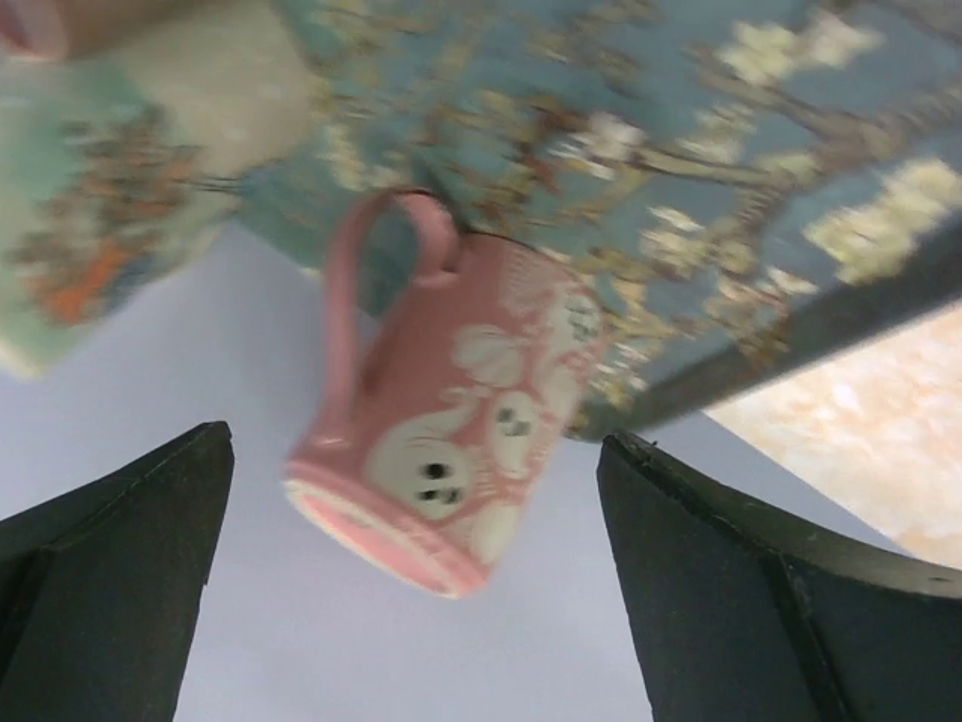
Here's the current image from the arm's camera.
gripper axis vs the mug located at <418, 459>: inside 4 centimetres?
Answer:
Nope.
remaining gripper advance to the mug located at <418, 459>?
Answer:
29 millimetres.
